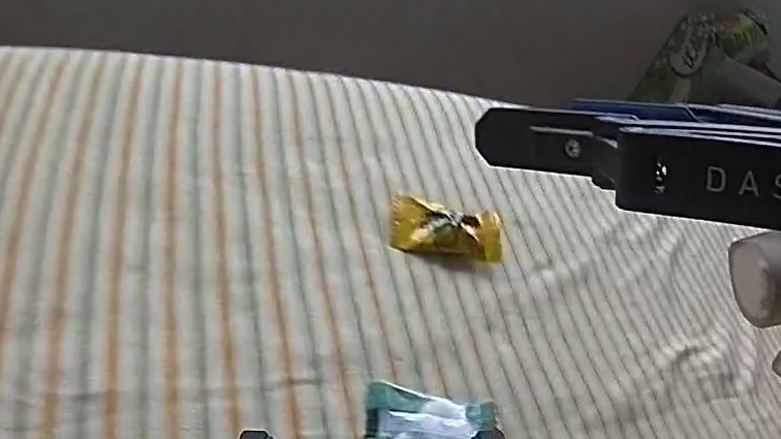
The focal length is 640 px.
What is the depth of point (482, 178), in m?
0.314
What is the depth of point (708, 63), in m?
0.824
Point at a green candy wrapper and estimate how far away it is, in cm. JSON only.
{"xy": [423, 430], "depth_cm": 20.1}
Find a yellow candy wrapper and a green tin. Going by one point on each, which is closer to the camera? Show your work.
Yellow candy wrapper: at (445, 228), depth ≈ 26.5 cm
Green tin: at (711, 53), depth ≈ 81.4 cm
Depths: 26.5 < 81.4
Answer: yellow candy wrapper
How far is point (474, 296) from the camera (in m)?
0.258
